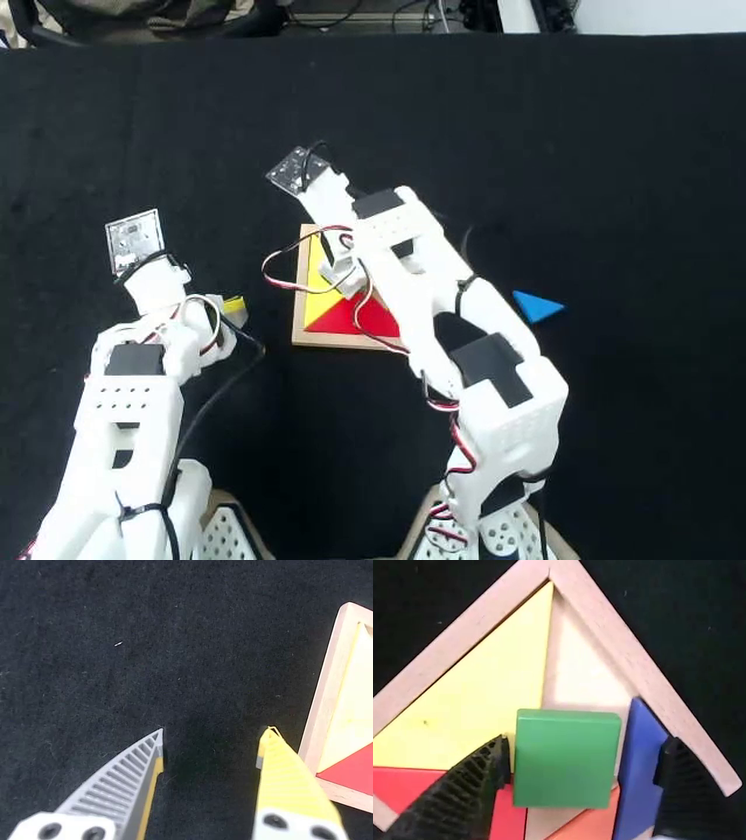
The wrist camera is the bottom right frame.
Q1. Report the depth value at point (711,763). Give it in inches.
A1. 5.6in.

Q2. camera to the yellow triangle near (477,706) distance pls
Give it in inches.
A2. 4.9in.

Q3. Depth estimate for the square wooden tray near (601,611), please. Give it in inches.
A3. 4.7in.

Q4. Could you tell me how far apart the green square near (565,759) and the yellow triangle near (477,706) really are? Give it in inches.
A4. 1.5in.

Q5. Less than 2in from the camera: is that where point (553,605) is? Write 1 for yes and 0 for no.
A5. 0

